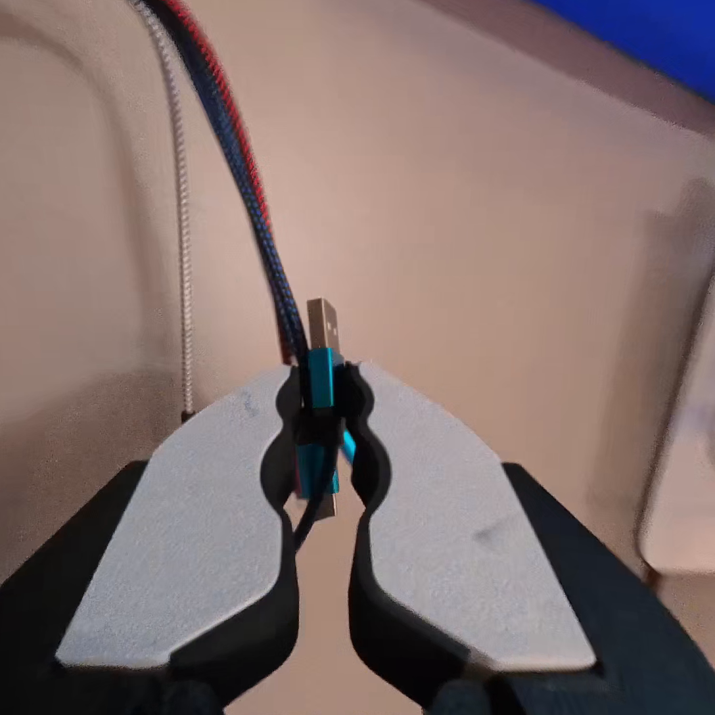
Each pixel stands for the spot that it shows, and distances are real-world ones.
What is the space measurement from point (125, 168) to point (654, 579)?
433 millimetres

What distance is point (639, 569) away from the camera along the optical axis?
0.385 m

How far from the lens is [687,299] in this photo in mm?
369

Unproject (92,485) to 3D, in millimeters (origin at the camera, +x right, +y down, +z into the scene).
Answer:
(-118, 58, 221)

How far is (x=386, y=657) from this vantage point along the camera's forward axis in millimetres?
70

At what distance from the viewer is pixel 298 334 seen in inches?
5.52

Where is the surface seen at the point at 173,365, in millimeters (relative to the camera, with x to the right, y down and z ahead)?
(-83, 5, 232)

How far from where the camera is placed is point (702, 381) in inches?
14.92

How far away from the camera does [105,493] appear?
0.083 metres

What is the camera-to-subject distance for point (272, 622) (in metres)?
0.067

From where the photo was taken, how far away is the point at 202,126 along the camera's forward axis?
9.02 inches

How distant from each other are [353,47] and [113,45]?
0.103 m

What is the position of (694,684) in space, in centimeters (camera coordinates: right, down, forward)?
(3.9, 3.9, 6.1)

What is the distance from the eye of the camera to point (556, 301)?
0.322 metres
